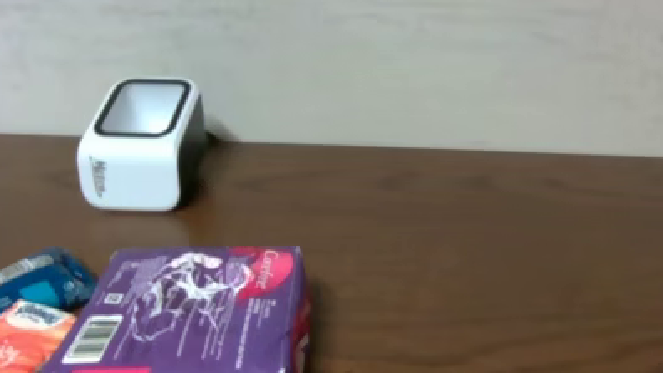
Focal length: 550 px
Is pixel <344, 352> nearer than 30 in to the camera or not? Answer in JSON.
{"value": true}
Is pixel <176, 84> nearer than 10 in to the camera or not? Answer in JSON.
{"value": false}
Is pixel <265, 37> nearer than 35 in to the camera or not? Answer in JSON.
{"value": true}
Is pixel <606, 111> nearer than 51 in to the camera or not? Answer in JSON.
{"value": true}
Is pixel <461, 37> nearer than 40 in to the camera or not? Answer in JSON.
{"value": true}
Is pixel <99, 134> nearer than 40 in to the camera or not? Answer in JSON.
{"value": true}
